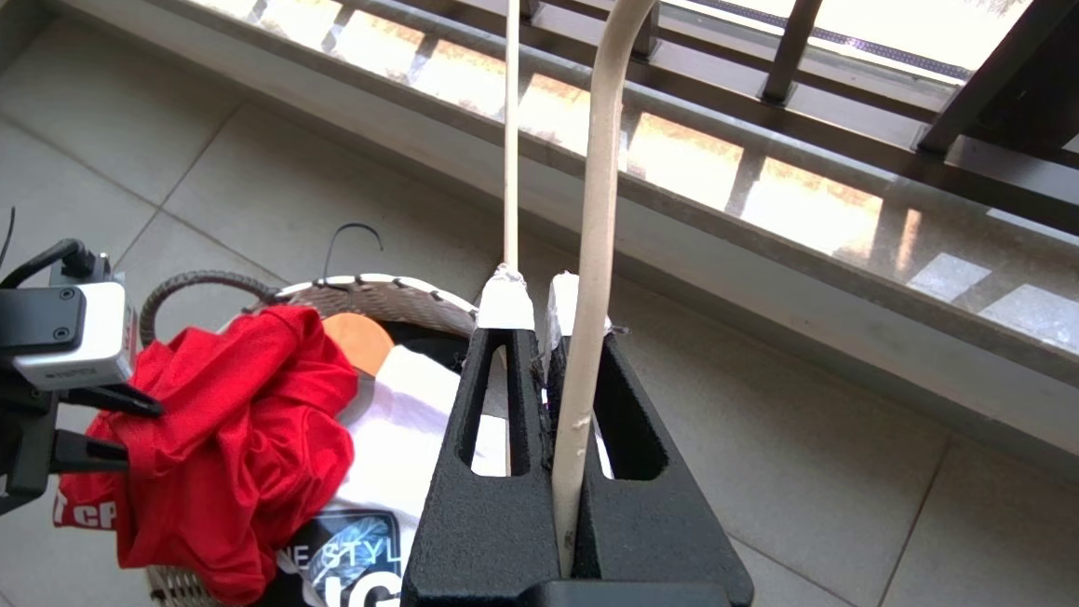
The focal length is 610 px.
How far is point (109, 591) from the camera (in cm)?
83.6
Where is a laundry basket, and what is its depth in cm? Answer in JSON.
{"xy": [386, 297], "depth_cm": 53.8}
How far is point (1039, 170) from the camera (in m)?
0.452
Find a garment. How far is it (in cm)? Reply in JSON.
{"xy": [242, 458], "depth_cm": 39.3}
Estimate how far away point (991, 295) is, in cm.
48.0
